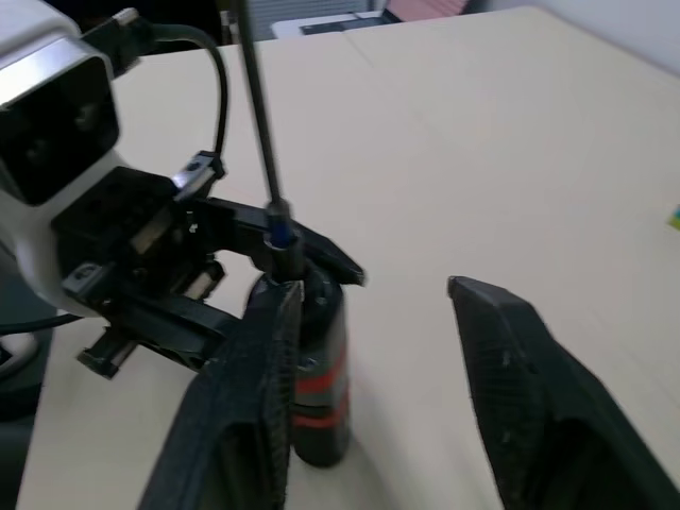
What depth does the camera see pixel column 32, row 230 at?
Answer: approximately 14.4 cm
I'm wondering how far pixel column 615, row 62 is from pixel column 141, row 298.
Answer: approximately 72.1 cm
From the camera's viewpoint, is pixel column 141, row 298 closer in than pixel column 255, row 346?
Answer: no
